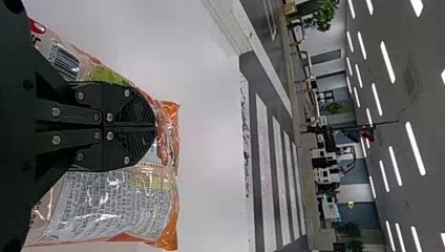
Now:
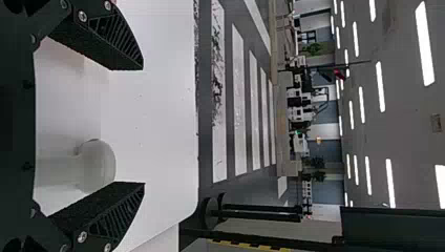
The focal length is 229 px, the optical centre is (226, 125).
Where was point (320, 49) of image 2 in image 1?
[340, 108]
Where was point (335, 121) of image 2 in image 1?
[365, 181]
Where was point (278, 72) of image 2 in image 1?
[301, 134]
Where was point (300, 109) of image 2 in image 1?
[326, 170]
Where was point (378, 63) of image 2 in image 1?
[407, 123]
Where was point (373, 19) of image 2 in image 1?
[393, 81]
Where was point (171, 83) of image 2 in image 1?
[226, 217]
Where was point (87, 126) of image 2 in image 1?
out of view
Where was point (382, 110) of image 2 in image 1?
[422, 173]
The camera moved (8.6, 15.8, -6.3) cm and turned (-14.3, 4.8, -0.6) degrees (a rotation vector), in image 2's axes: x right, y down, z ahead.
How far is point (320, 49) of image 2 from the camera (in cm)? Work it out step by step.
Match in image 1: (340, 108)
Lens distortion: small
Corrected for the turn = (340, 108) rotated by (14.3, -4.8, 0.6) degrees = (322, 51)
Shift in x = 322 - 320 = 2 px, too small to triangulate
Estimated depth ≈ 1310.3 cm
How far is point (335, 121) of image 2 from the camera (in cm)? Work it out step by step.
Match in image 1: (365, 181)
Lens distortion: small
Corrected for the turn = (365, 181) rotated by (14.3, -4.8, 0.6) degrees = (336, 123)
Shift in y = 123 - 121 = 2 px, too small to triangulate
Estimated depth ≈ 1374.0 cm
